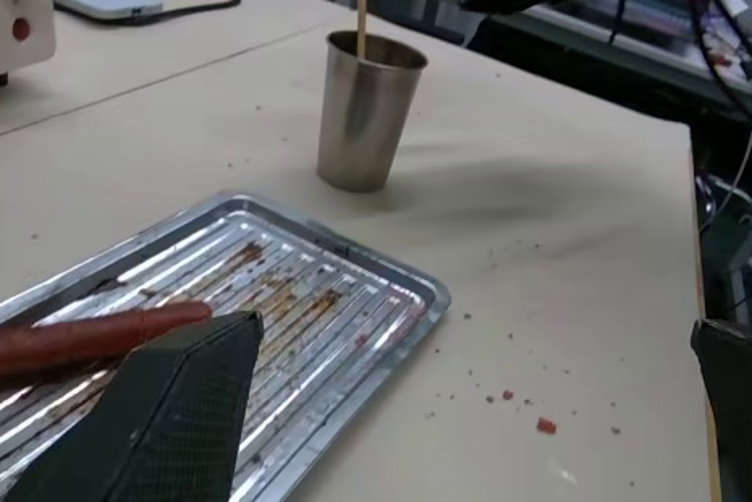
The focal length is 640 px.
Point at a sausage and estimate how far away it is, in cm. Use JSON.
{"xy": [16, 352], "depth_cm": 22.6}
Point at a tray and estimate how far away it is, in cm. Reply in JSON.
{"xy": [346, 311], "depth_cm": 30.5}
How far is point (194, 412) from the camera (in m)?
0.075
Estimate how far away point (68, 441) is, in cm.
6.4
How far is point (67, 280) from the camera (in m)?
0.267
